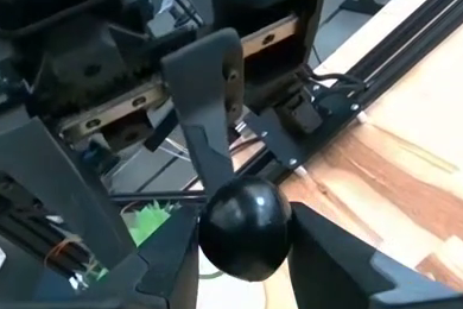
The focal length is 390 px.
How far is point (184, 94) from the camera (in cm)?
13.5
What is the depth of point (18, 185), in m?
0.137
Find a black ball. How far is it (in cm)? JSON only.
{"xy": [246, 228], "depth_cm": 9.6}
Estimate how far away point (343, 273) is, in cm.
6.7
